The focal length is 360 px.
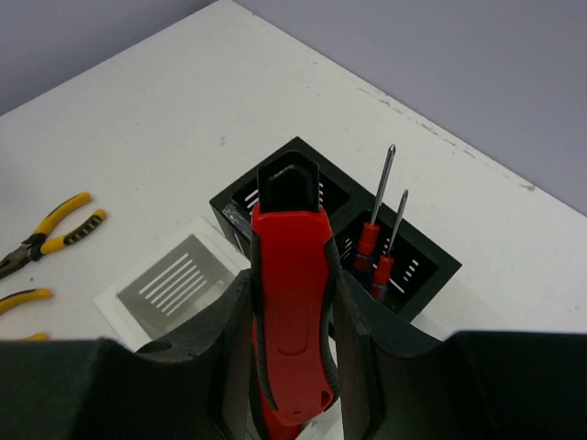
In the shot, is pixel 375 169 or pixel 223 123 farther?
pixel 223 123

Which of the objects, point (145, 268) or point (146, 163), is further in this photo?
point (146, 163)

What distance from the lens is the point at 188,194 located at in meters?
0.47

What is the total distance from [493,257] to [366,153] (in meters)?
0.21

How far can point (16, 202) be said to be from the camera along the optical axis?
0.48 meters

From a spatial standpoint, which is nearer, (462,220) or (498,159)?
(462,220)

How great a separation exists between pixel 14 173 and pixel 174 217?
25.5 cm

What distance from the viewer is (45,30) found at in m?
0.56

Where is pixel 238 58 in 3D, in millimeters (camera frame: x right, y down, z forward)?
(-100, -280, 611)

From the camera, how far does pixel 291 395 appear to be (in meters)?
0.16

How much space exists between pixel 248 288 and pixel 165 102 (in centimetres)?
52.5

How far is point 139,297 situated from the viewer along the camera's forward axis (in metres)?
0.29

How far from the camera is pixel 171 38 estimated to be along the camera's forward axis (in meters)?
0.65

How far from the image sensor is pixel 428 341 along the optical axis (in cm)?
7.5

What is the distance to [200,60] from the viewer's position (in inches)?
24.07

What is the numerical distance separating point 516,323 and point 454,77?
0.990ft

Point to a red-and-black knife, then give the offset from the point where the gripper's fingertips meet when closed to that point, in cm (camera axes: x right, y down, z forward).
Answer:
[291, 276], offset (0.0, -0.4, -2.0)

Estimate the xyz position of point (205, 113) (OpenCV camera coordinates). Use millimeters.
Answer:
(-140, -167, 548)
